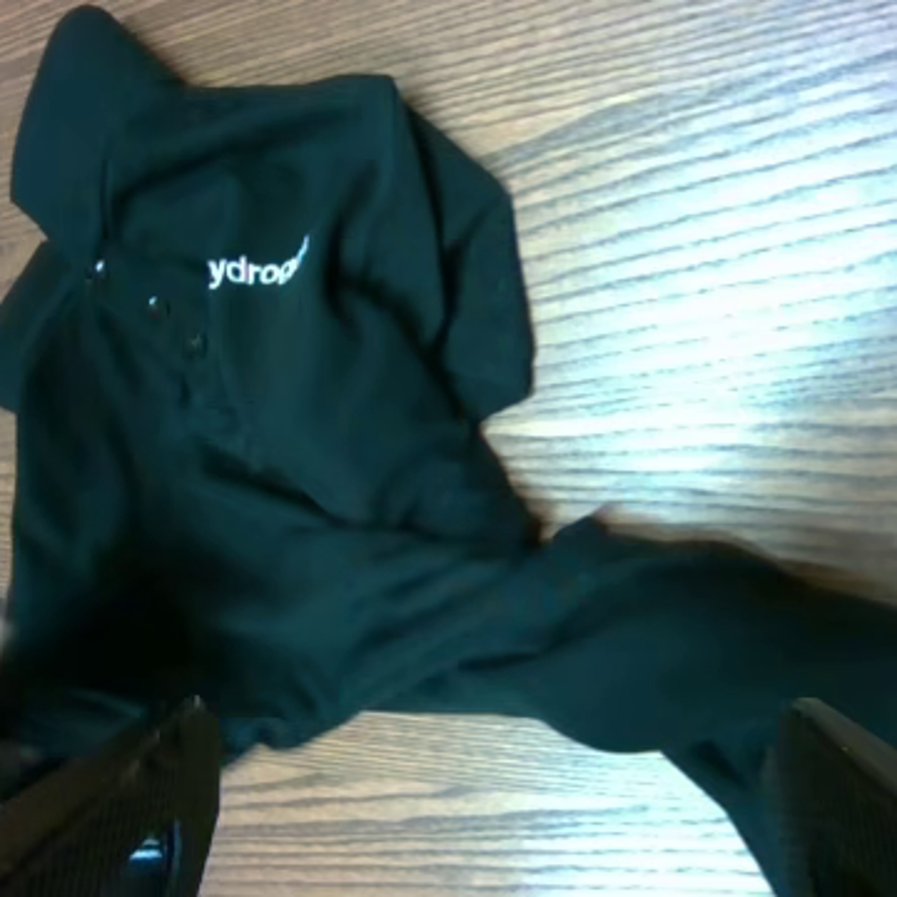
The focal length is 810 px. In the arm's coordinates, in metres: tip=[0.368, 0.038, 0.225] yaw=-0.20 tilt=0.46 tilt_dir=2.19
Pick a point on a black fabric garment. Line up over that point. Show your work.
Black fabric garment: at (257, 345)
Spot straight below the gripper: (700, 468)
Offset right in the image ≈ -0.180 m
Offset up in the image ≈ 0.046 m
Image right, in the arm's axes = (cos(yaw), sin(yaw)) = (cos(-0.20), sin(-0.20)) = (0.980, -0.199)
Image up, in the arm's axes = (-sin(yaw), cos(yaw)) = (0.199, 0.980)
Move = offset right · image right + offset up · image up = -0.180 · (0.980, -0.199) + 0.046 · (0.199, 0.980) = (-0.167, 0.081) m
Target = tip + move = (0.368, 0.038) + (-0.167, 0.081) = (0.201, 0.119) m
Distance to move = √((-0.167)² + 0.081²) = 0.186 m
Lined up to begin with (within 0.02 m)? 0.186 ≥ 0.02, so no
